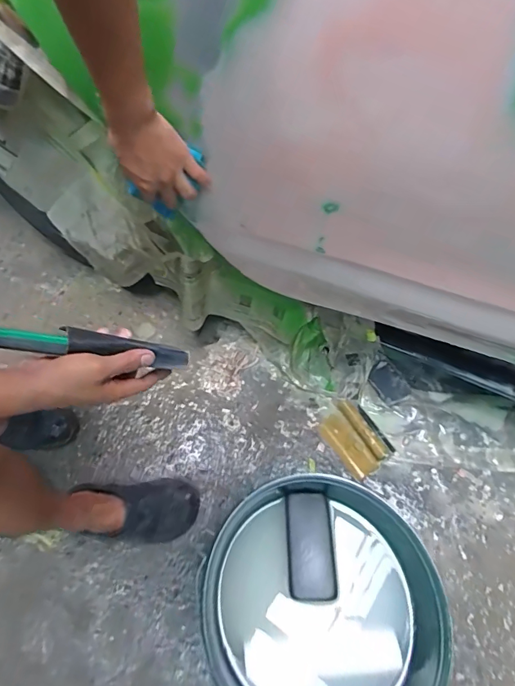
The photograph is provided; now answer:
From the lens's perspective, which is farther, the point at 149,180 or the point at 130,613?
the point at 130,613

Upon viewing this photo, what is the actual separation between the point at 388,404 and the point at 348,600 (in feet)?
1.462

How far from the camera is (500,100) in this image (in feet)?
1.346

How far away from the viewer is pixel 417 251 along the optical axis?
59.6 centimetres

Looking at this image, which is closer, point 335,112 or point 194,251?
point 335,112

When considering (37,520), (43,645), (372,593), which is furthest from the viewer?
(43,645)

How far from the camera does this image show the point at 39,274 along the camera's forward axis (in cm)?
116.0

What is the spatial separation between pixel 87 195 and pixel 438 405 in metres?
0.920

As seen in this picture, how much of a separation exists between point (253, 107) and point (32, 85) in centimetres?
45.4

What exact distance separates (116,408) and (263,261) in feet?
1.772

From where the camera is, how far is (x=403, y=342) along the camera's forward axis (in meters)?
0.919

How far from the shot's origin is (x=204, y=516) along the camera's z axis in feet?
2.986

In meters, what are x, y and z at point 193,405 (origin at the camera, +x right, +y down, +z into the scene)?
(-0.154, 0.143, 1.018)

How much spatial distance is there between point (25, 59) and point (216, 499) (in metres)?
0.857

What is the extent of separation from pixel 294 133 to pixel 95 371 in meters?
0.369

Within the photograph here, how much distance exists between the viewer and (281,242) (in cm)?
66.6

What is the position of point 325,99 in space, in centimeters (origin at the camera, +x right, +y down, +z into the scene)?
(7.6, -27.7, 47.0)

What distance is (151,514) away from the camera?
838 mm

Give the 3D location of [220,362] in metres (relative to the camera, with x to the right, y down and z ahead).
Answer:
(-0.096, 0.044, 1.072)

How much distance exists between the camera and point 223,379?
105.2 centimetres

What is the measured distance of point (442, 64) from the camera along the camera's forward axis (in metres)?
0.406

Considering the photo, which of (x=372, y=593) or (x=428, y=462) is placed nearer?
(x=372, y=593)

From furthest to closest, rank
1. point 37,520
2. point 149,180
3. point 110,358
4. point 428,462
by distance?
point 428,462 > point 37,520 > point 149,180 > point 110,358
